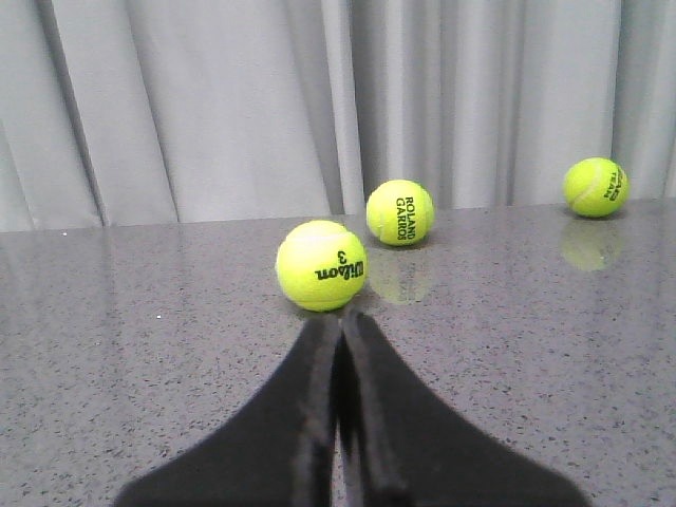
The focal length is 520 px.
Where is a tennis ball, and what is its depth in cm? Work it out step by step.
Pixel: (320, 266)
Edges: (288, 233), (352, 297)
Size in the image = √((352 − 288)² + (297 − 233)²) = 91 px
True size ≈ 6.7 cm
Depth = focal length × true size ÷ size in the image = 520 × 6.7 ÷ 91 = 38.3 cm
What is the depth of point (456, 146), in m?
0.650
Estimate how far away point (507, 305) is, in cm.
39.0
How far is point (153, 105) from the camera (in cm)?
64.0
